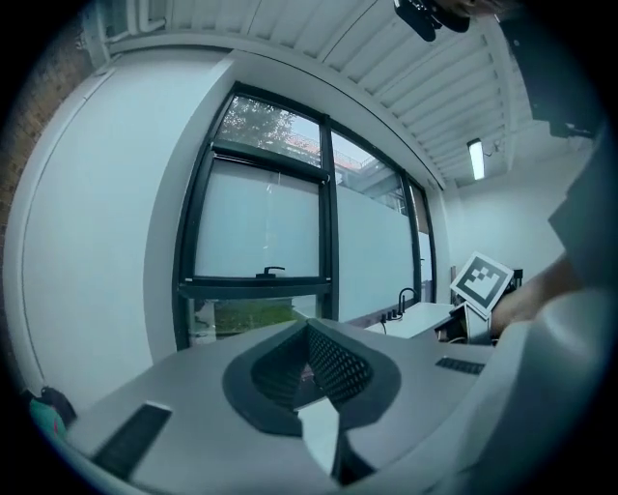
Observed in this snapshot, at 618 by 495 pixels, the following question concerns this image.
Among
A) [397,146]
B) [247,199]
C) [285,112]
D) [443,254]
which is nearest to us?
[247,199]

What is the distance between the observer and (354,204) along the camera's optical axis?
159.5cm

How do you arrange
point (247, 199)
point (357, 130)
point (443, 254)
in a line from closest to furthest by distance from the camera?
point (247, 199)
point (357, 130)
point (443, 254)

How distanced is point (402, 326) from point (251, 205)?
189.7 centimetres

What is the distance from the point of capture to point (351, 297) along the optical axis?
1.372 m

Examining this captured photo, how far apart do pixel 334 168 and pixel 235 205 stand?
3.333 ft

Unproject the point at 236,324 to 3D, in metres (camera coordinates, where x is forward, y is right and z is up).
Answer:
(0.844, -0.478, -0.522)

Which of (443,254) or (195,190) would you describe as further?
(443,254)

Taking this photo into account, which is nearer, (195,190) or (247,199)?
(195,190)

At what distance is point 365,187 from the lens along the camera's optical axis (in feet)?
5.856

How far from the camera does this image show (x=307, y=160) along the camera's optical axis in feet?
4.198

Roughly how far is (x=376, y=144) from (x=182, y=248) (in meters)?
2.815

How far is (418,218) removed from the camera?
8.883ft

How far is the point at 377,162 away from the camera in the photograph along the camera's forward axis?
2.106 metres

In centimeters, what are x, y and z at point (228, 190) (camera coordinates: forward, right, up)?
(89.8, -54.8, 37.5)

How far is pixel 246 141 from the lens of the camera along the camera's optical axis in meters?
0.990

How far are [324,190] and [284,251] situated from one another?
67.2 cm

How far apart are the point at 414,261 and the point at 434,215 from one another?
1.787 meters

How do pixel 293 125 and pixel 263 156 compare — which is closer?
pixel 263 156

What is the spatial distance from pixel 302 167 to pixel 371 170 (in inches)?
52.97

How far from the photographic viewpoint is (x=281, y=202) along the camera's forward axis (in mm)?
1098

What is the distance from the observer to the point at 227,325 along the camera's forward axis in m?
0.814

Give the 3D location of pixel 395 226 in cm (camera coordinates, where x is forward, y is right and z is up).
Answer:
(208.9, 136.3, 29.6)
